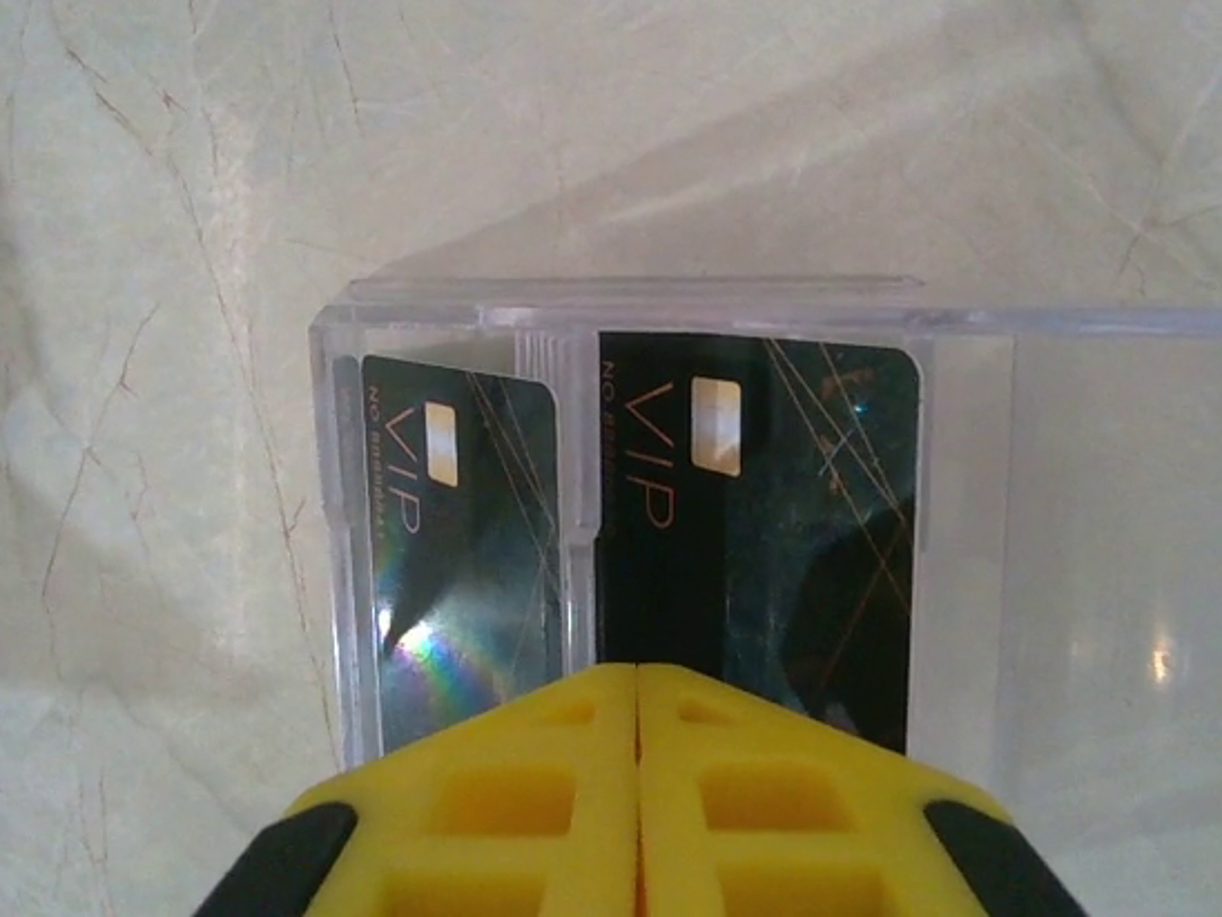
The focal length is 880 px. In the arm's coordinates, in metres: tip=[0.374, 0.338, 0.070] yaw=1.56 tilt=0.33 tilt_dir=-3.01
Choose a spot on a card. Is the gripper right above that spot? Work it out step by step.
Card: pixel (757, 458)
Where the gripper would land: (653, 553)
Gap right in the picture ≈ 0.013 m
Gap up in the picture ≈ 0.027 m
Picture right, in the arm's axes = (cos(yaw), sin(yaw)) = (cos(1.56), sin(1.56)) = (0.011, 1.000)
Picture up, in the arm's axes = (-sin(yaw), cos(yaw)) = (-1.000, 0.011)
Move = gap right · picture right + gap up · picture up = 0.013 · (0.011, 1.000) + 0.027 · (-1.000, 0.011) = (-0.027, 0.013) m
New position = tip + move = (0.374, 0.338) + (-0.027, 0.013) = (0.347, 0.351) m
Distance to move = √((-0.027)² + 0.013²) = 0.030 m
Lined up (within 0.02 m)? 0.030 ≥ 0.02, so no
